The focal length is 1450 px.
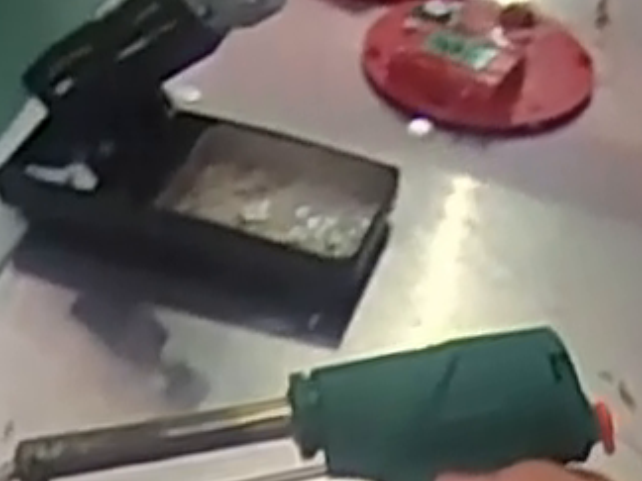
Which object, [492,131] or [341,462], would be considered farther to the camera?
[492,131]

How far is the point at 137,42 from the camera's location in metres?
0.612

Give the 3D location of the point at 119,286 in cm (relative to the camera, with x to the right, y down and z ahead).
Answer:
(-8.9, 2.0, 64.9)

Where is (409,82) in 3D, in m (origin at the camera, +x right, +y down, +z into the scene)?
(0.045, -0.081, 0.733)

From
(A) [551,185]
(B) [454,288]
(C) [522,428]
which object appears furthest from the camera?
(A) [551,185]

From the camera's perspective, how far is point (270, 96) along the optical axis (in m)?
0.822

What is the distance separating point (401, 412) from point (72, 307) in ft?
0.835

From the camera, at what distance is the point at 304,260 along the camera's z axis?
623 millimetres

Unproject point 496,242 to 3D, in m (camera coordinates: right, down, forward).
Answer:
(0.080, 0.001, 0.659)

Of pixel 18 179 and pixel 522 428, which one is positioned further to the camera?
pixel 18 179

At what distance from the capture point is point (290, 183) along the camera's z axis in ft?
2.137

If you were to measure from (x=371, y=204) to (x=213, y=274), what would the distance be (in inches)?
3.02

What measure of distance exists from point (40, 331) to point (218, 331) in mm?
82

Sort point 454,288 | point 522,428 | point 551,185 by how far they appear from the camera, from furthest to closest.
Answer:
1. point 551,185
2. point 454,288
3. point 522,428

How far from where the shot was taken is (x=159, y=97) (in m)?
0.656

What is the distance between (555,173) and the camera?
0.710m

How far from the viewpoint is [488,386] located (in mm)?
440

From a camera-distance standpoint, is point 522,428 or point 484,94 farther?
point 484,94

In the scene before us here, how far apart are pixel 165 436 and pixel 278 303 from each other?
0.621 ft

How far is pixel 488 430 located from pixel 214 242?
222 mm

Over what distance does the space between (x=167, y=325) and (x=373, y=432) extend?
22.7 cm

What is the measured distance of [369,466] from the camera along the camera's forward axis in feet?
1.463

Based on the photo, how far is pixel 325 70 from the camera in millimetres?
829
